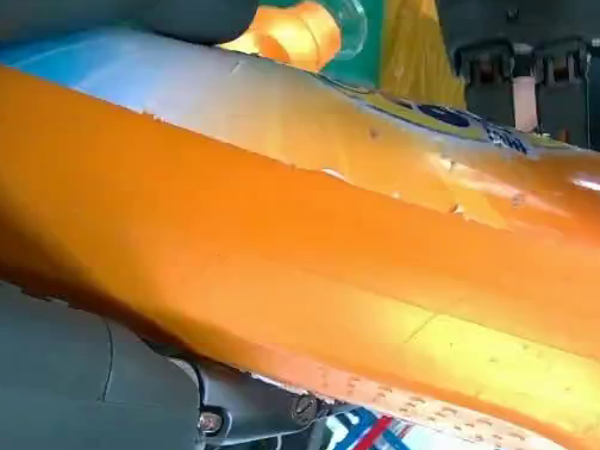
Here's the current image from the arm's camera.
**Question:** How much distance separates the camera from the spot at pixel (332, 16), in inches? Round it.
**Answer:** About 15 inches.

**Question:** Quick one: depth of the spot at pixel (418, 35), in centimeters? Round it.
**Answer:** Estimated at 52 centimeters.

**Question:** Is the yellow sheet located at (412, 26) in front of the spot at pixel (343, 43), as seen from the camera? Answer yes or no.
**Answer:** No

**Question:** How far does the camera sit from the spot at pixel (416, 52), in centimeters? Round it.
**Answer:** 53 centimeters.

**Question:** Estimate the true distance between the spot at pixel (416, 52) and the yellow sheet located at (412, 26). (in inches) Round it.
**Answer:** Looks like 1 inch.

